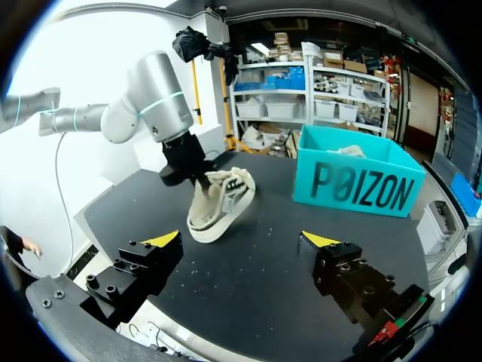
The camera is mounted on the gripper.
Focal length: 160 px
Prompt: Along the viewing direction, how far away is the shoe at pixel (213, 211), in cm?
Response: The depth is 35.9 centimetres.

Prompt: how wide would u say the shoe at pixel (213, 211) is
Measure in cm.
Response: I'd put it at 12.8 centimetres.

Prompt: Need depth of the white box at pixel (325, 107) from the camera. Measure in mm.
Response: 1756 millimetres, roughly.

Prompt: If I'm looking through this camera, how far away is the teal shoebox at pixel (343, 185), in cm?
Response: 33.5 centimetres, roughly.

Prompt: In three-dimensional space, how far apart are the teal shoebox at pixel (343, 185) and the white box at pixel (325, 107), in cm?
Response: About 193.2 centimetres apart.

